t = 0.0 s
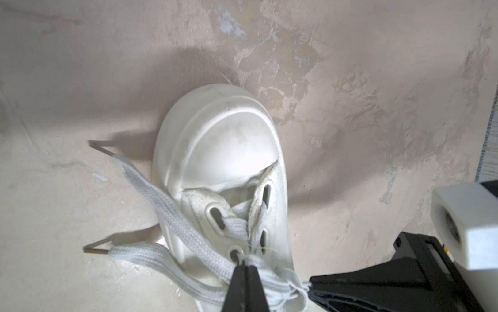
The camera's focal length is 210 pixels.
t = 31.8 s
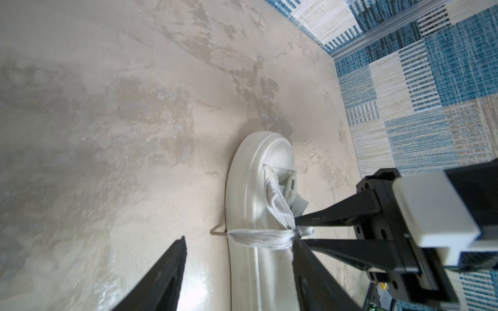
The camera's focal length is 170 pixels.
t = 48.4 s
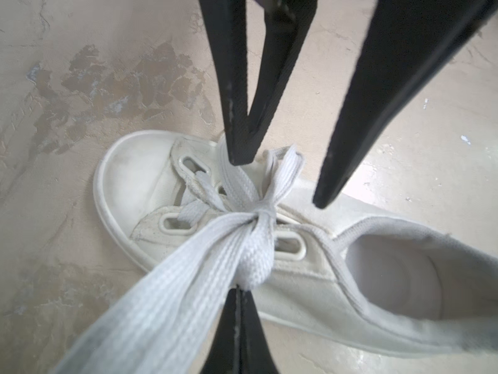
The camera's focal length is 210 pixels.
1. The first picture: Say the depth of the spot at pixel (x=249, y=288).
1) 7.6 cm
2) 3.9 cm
1
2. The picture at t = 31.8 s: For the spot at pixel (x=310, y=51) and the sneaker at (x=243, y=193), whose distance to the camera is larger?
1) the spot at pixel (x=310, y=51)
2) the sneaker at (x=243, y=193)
1
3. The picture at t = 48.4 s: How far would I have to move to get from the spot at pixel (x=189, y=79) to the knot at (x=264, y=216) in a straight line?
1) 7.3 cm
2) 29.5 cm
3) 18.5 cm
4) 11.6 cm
3
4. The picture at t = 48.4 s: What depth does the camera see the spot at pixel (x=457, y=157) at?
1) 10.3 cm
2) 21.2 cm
2
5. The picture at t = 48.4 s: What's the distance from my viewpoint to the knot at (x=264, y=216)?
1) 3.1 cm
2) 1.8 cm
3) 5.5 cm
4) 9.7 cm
4
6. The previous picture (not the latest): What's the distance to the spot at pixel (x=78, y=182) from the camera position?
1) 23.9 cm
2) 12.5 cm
2
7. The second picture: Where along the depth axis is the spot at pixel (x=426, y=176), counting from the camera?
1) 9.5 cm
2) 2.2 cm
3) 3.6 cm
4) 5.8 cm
1
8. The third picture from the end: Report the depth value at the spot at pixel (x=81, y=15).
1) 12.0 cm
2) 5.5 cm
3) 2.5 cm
1
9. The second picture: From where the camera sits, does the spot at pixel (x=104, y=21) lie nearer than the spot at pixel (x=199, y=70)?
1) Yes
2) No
1
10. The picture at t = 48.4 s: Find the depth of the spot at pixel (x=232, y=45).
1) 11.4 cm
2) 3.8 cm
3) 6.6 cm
3
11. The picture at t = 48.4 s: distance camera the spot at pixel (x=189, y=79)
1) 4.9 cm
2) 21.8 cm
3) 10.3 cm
2
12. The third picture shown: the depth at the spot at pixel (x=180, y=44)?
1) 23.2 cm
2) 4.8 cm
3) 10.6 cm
1
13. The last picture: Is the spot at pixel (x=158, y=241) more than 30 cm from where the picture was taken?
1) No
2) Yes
1
